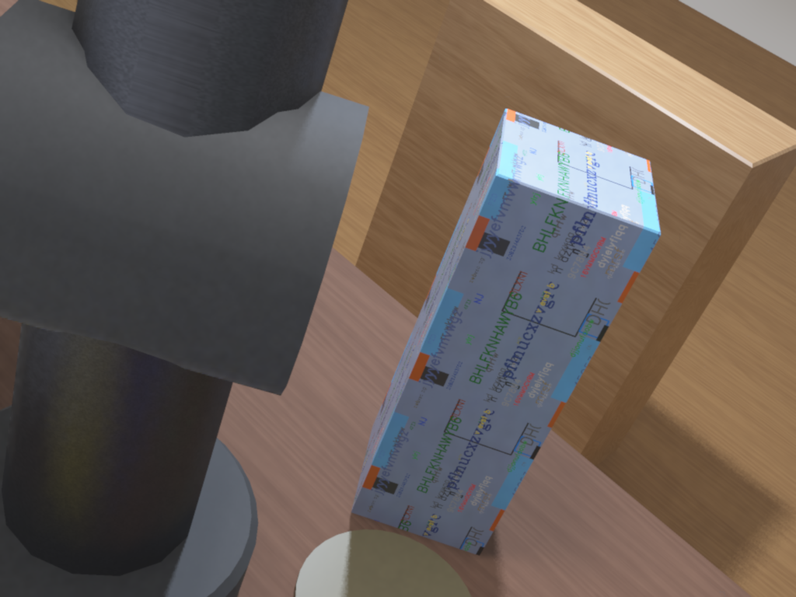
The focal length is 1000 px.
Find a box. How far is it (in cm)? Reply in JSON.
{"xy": [506, 329], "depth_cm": 43.2}
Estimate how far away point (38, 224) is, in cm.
28.8
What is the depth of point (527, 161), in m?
0.409
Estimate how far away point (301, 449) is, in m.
0.533
